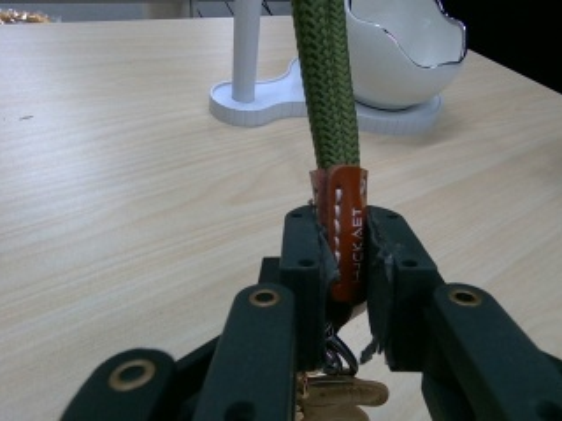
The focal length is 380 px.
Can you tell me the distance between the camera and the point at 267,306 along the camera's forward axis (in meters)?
0.069

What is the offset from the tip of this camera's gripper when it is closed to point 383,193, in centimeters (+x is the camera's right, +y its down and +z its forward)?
(6.0, -2.0, 17.4)

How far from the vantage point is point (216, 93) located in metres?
0.340

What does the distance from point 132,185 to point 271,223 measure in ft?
0.312

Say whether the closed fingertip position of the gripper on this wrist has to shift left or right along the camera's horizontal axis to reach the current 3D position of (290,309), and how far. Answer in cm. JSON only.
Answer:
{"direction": "left", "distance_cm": 1.7}

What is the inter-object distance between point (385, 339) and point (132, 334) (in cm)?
14.1

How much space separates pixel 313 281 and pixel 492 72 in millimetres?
594

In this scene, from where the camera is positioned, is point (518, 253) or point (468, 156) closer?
point (518, 253)

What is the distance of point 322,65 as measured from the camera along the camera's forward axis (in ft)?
0.302

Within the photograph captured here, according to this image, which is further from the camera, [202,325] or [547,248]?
[547,248]

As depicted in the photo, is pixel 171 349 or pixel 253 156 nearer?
pixel 171 349

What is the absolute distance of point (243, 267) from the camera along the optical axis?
0.219 meters

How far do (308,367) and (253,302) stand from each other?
23 millimetres

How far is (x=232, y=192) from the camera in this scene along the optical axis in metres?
0.266

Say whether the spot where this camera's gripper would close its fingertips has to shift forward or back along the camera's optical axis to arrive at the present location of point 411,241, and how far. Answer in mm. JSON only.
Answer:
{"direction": "back", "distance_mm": 26}

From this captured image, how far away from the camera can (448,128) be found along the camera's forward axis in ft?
1.254

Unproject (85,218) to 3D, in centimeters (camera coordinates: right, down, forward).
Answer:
(-11.4, 0.5, 23.2)

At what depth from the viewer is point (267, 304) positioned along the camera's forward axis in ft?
0.228

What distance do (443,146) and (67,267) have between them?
1.042 ft

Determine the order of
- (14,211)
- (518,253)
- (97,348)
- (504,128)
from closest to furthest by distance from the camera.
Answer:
(97,348)
(14,211)
(518,253)
(504,128)

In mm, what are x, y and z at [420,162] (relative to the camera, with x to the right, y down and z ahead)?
(123, -43, 327)

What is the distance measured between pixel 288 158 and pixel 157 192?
0.103 meters

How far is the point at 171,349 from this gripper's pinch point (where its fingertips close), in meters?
0.111

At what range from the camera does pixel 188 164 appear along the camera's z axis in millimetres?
283

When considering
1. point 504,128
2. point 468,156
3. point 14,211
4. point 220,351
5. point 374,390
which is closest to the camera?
point 220,351

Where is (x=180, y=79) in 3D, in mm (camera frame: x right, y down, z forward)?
(-97, -127, 379)

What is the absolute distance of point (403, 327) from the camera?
0.254 feet
